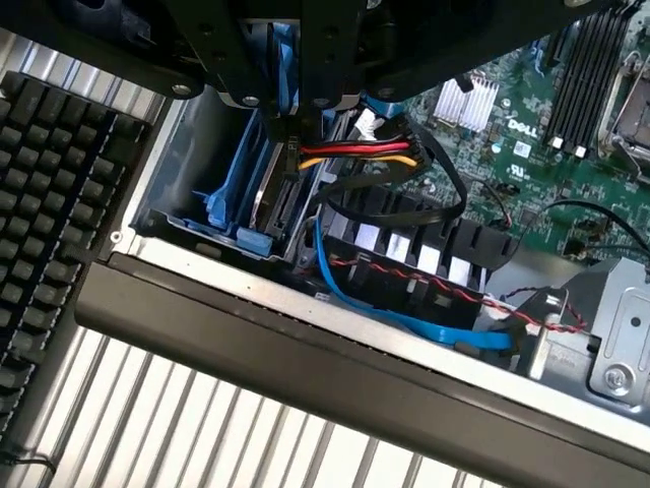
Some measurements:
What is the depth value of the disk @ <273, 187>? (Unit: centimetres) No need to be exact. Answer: Maybe 19 cm.
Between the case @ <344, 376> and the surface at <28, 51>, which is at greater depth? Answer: The farther one is the surface at <28, 51>.
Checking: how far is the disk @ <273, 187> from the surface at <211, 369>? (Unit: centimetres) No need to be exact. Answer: About 9 cm.
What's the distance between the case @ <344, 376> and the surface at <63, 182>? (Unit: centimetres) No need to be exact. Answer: 27 cm
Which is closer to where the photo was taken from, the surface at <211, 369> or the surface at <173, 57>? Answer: Closer: the surface at <173, 57>
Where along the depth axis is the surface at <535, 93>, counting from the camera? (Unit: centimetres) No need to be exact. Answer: About 35 cm from the camera.
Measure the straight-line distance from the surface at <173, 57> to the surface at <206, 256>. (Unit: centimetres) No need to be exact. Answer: I'd say 9 cm.
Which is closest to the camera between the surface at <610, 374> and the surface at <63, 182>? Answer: The surface at <610, 374>, it seems.
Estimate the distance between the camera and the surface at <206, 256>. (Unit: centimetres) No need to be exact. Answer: Roughly 17 cm.
